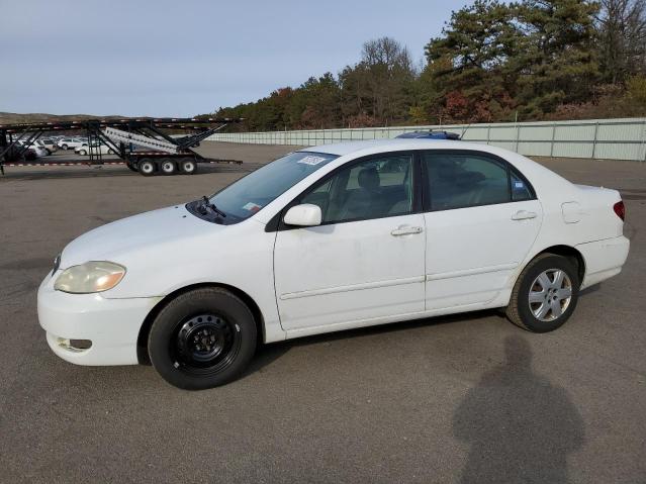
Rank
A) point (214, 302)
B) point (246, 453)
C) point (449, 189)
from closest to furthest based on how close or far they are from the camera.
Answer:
point (246, 453) < point (214, 302) < point (449, 189)

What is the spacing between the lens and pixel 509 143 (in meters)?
30.5

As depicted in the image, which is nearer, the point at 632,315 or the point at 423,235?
the point at 423,235

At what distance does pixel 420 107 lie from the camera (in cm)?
5460

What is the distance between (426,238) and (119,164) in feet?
69.5

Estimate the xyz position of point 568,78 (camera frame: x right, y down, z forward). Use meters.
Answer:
(18.80, -12.54, 39.52)

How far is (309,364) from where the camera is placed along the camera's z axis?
3.75m

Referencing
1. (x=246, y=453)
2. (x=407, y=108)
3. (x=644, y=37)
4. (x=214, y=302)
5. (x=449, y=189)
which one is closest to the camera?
(x=246, y=453)

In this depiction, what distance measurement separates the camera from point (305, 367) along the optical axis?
3.70 metres

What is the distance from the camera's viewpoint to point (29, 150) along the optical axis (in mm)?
21438

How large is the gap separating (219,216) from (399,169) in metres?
1.38

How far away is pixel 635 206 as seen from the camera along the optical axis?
10947 millimetres

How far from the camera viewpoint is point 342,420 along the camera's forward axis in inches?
119

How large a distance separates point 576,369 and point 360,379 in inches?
59.9

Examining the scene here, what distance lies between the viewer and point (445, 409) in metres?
3.13

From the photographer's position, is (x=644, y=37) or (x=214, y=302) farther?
(x=644, y=37)

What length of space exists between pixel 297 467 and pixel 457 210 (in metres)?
2.18

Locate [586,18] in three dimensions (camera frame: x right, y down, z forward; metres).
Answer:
(18.68, -15.82, 36.56)

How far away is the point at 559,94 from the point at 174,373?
4153 centimetres

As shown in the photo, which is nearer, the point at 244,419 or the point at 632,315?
the point at 244,419

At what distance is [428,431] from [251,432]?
39.4 inches

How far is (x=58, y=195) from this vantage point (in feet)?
49.9

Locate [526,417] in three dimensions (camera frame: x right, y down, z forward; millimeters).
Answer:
(1190, 1030, 3023)
